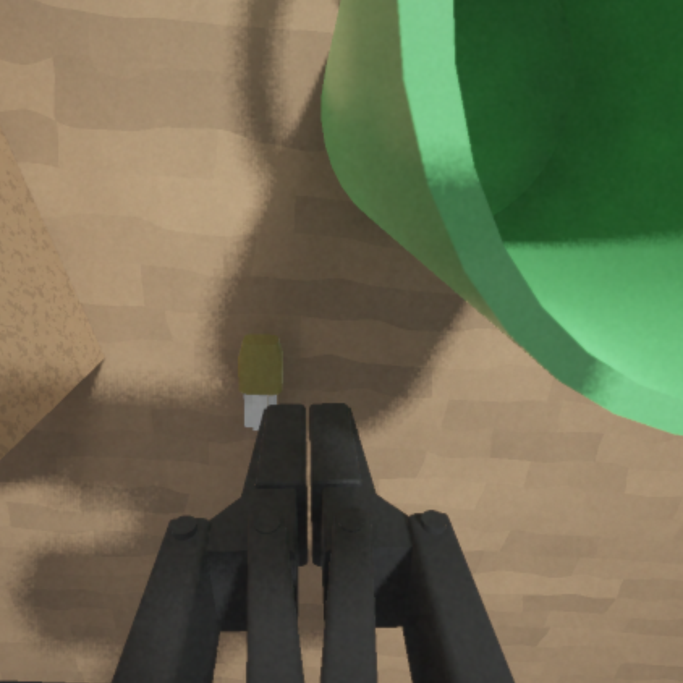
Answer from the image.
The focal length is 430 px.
Approach-axis distance from fingertips to the plug, please.
=> 0.026 meters
What move in the plane perpendicular to the gripper's axis makes the tool tip face the plug head-on?
=> Left by 0.016 meters / up by 0.009 meters
The point at <546, 599> — how far ahead of the fingertips along the approach axis?
=> 0.036 meters
Distance, please: fingertips to the point at <34, 157>.
=> 0.115 meters
What left-right and up-down translation of the end effector aligns it with the point at <546, 599>, leaving depth alone?
=> Right by 0.119 meters / down by 0.124 meters
